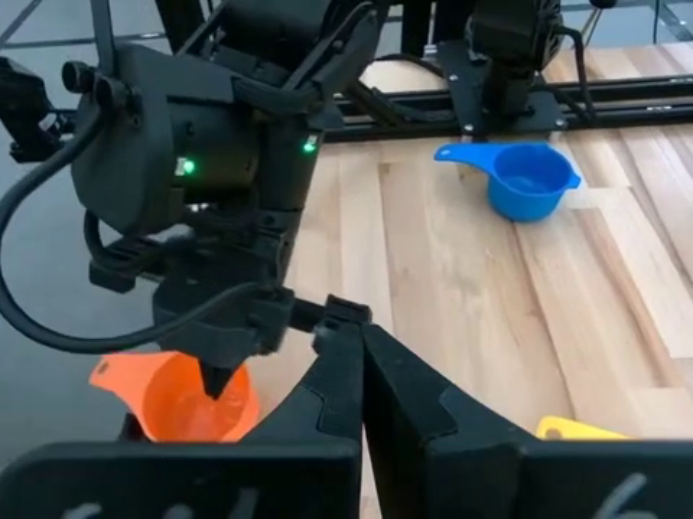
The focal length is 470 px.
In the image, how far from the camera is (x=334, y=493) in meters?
0.036

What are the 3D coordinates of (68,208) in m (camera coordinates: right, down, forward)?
(-1.059, -0.196, 1.715)

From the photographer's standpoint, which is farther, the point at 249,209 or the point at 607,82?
the point at 607,82

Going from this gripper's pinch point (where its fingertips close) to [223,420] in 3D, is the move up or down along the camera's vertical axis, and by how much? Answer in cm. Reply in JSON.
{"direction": "down", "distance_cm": 11.6}

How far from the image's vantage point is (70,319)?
4.656 ft

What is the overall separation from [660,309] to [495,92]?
0.975 feet

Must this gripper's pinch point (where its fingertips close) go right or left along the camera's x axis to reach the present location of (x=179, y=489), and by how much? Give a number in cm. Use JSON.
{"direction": "left", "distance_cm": 1.6}

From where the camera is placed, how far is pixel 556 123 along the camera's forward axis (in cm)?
57.1

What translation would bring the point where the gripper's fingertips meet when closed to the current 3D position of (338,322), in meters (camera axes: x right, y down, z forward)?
(-0.009, 0.019, 0.177)

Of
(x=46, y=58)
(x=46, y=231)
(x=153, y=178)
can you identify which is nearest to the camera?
(x=153, y=178)

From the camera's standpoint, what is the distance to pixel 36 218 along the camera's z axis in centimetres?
168.9

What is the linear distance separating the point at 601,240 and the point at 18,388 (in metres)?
1.506

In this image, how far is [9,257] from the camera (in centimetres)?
157.7

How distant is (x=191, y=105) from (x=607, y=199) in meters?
0.480

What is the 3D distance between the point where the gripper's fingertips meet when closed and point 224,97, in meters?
0.147

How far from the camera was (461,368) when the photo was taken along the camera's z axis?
16.18 inches

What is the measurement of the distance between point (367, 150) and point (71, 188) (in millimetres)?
1634

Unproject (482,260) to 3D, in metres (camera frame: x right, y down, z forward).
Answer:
(0.136, 0.001, 0.481)

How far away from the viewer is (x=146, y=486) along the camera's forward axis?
0.114 feet

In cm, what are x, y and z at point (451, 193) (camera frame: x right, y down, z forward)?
(11.7, -7.4, 53.8)

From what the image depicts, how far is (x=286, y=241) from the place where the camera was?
27.3 cm

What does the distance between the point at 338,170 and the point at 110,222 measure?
39.2 centimetres

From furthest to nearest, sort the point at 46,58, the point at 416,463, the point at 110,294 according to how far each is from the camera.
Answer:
the point at 46,58 → the point at 110,294 → the point at 416,463

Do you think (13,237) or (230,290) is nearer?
(230,290)

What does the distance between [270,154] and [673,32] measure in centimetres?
272.5

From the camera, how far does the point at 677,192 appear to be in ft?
1.737

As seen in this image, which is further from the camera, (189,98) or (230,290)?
(230,290)
